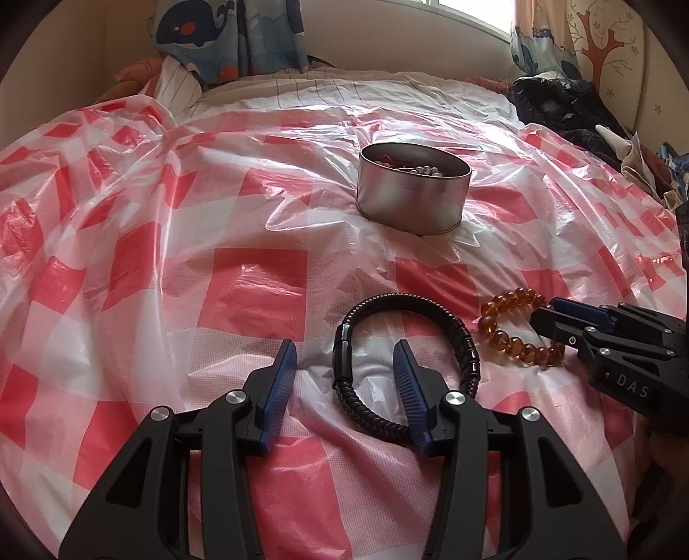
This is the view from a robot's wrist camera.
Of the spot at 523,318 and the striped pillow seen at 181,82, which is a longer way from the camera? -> That would be the striped pillow seen at 181,82.
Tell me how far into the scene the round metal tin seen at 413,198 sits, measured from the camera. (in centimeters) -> I'd estimate 18.3 centimeters.
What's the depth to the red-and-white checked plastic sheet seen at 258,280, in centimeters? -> The depth is 14.4 centimeters.
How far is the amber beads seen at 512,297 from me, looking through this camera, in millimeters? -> It's about 149 millimeters away.
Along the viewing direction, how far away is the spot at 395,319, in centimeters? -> 13.8 centimeters or so.
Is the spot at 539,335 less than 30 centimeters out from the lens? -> yes
